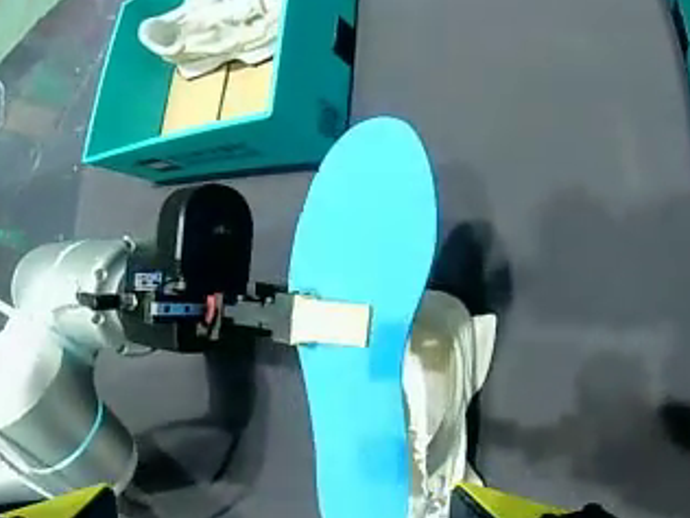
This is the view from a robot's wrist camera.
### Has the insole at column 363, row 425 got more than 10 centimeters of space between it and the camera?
Yep.

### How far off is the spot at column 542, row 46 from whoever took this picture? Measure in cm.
43.4 centimeters.

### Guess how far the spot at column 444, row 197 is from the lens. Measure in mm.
475 millimeters.

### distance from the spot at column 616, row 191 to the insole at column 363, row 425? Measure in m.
0.329 meters.

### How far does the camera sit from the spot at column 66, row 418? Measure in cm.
31.6 centimeters.

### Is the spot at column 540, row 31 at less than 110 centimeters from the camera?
Yep.

